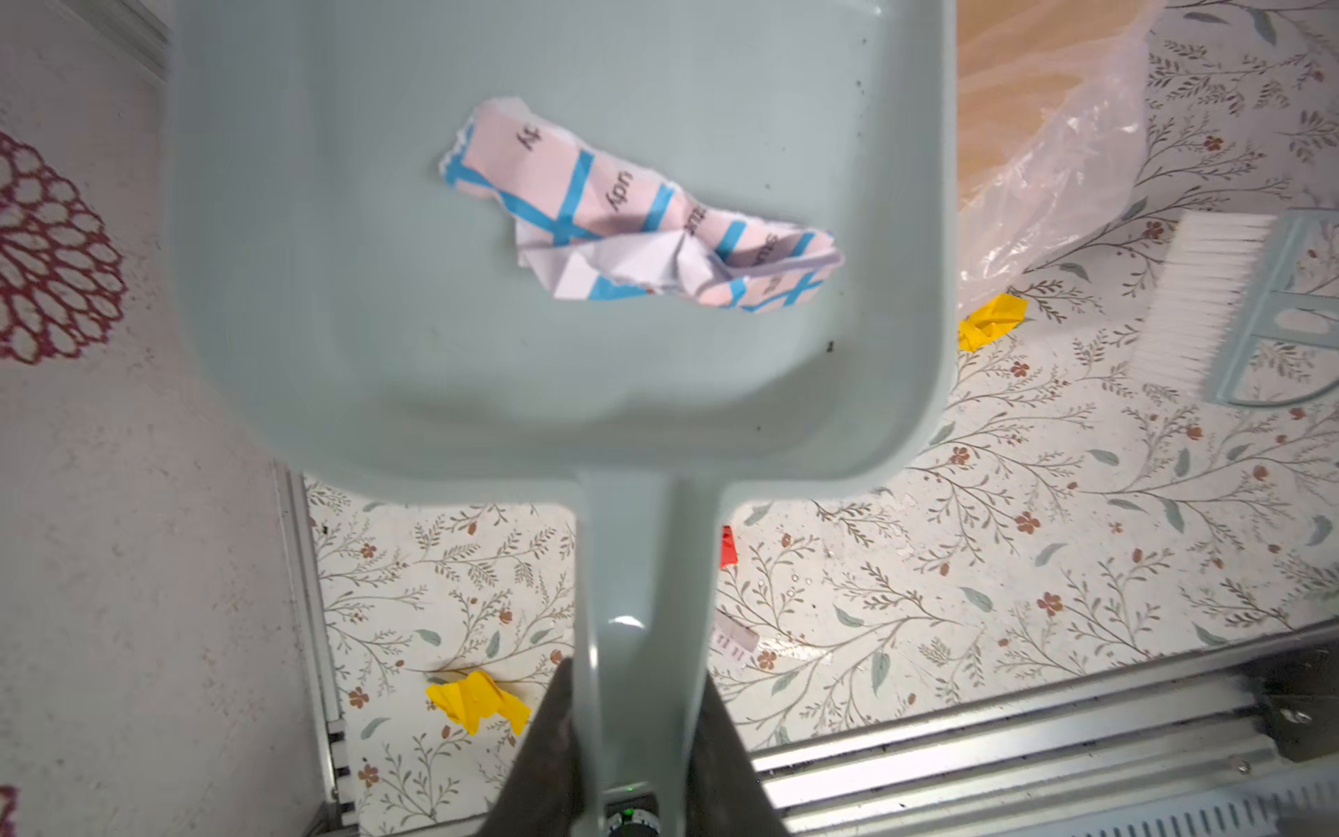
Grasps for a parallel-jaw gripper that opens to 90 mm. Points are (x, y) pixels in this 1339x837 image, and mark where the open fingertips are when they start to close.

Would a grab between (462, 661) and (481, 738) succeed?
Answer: Yes

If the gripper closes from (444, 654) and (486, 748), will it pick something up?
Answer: Yes

